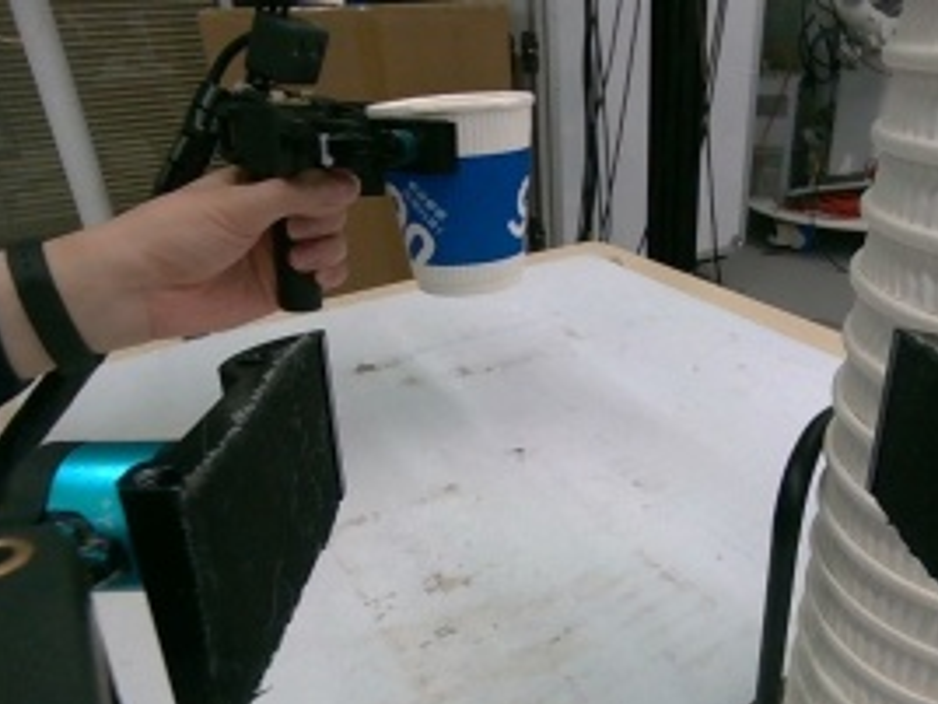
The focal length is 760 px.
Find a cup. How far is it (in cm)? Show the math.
Position in the image: (460, 208)
Opposite edges: (450, 97), (474, 292)
Apparent size = √((474 − 450)² + (292 − 97)²) = 196 px
True size ≈ 9.1 cm
Depth = focal length × true size ÷ apparent size = 760 × 9.1 ÷ 196 = 35.3 cm
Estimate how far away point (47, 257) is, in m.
0.352
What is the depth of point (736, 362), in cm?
54.3
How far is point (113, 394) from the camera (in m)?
0.531
